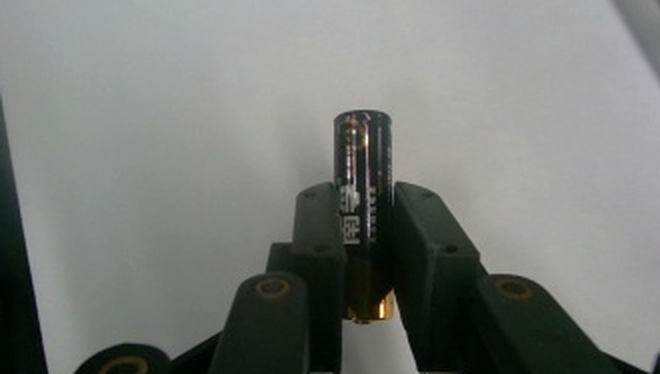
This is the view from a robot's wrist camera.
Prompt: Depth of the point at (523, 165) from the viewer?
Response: 149mm.

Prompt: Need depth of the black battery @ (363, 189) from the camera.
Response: 99mm.

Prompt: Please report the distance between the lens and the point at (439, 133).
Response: 154mm.

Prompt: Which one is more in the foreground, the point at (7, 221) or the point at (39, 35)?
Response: The point at (39, 35).

